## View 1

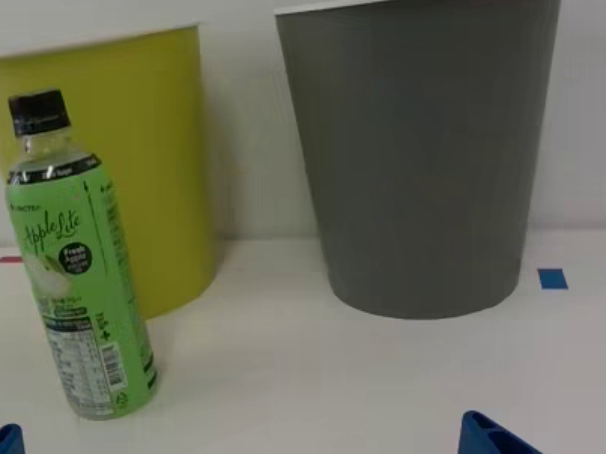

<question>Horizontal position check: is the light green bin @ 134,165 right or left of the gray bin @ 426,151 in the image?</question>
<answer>Left.</answer>
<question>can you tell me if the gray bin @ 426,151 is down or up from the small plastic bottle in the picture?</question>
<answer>Up.</answer>
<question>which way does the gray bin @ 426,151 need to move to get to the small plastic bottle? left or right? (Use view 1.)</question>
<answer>Left.</answer>
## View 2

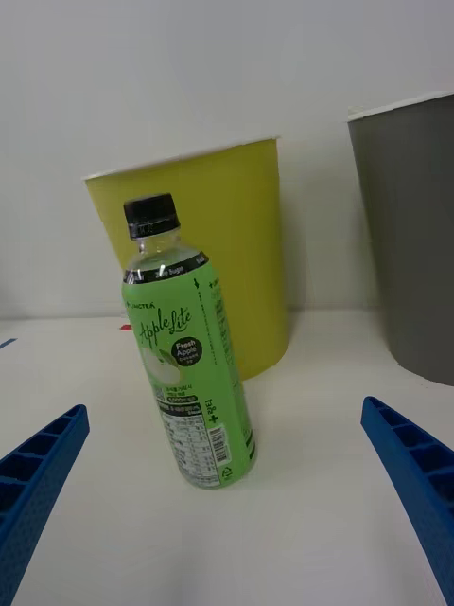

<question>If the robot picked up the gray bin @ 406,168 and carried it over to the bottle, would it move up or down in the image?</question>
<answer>Down.</answer>
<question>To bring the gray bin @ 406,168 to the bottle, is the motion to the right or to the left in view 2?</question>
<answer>Left.</answer>
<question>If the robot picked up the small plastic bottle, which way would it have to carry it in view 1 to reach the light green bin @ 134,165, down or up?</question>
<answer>Up.</answer>
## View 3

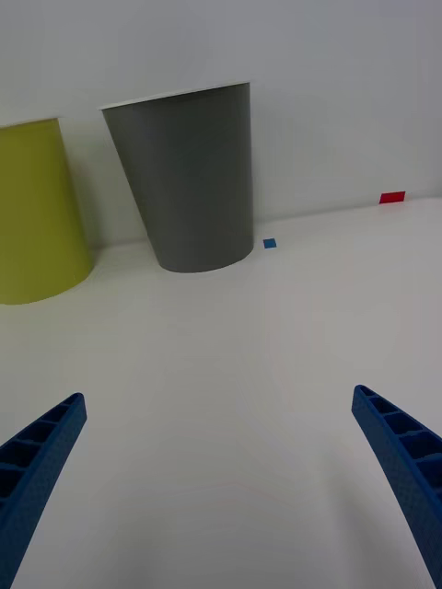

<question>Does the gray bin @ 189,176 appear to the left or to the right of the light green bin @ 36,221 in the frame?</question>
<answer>Right.</answer>
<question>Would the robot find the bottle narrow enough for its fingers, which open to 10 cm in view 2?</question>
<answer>Yes.</answer>
